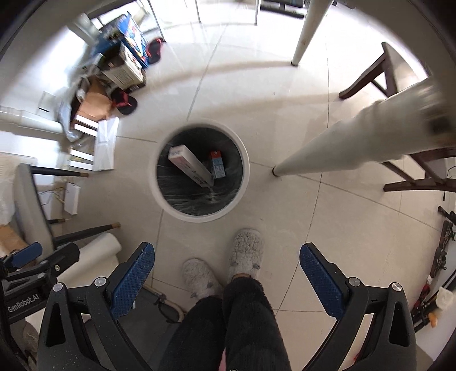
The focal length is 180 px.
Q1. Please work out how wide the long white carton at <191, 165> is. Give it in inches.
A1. approx. 2.3 in

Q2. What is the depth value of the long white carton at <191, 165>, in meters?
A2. approx. 0.470 m

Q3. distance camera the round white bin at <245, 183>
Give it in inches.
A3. approx. 15.4 in

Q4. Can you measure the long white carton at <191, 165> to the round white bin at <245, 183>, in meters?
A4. approx. 0.168 m

